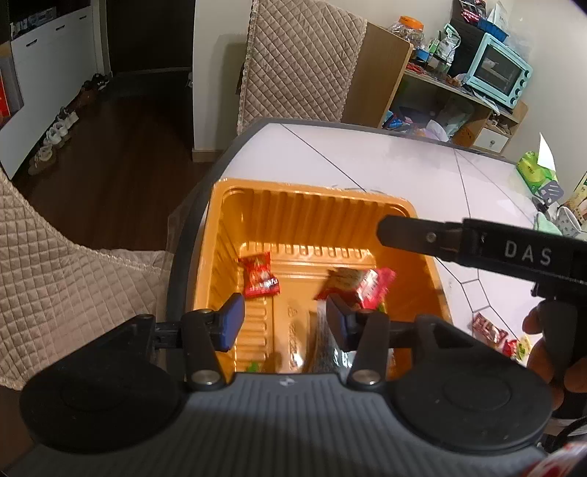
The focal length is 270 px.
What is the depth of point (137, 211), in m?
1.171
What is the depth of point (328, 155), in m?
0.423
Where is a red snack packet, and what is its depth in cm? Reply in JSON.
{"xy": [259, 277], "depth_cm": 25.3}
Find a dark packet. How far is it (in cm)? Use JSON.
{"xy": [323, 349], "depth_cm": 21.6}
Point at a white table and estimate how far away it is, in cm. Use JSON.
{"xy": [385, 165], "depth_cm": 43.8}
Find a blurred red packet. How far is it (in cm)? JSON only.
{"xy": [371, 288], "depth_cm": 23.2}
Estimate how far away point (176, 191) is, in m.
1.282
